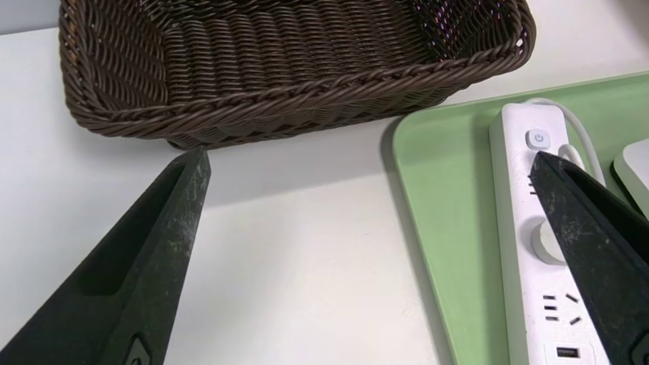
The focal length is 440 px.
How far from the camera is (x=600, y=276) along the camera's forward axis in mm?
90

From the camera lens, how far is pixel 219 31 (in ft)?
1.291

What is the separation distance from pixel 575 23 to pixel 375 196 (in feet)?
0.895

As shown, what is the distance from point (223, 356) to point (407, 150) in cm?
20.3

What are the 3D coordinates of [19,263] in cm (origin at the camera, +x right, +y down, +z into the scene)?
(-22.2, 5.9, 32.1)

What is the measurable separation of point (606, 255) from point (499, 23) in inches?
9.79

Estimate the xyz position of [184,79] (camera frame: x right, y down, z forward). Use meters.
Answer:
(-0.119, -0.088, 0.372)

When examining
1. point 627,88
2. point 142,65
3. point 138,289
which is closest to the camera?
point 138,289

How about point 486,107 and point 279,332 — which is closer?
point 279,332

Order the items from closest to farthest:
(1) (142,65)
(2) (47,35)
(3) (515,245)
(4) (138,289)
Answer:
(4) (138,289) → (3) (515,245) → (1) (142,65) → (2) (47,35)

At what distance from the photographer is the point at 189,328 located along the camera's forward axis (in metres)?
0.299

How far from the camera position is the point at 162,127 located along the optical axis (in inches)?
9.97

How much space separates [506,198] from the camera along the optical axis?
1.008 ft

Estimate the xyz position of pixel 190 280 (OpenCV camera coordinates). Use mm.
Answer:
(-95, 70, 314)

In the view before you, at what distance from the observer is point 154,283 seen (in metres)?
0.084

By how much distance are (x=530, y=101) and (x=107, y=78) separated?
31.6cm

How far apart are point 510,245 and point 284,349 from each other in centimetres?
16.8

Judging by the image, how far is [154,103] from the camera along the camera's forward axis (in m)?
0.343

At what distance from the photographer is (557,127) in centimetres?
32.0

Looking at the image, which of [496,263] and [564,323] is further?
[496,263]

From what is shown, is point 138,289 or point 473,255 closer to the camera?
point 138,289

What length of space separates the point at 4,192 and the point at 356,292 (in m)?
0.286

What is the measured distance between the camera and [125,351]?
72 millimetres
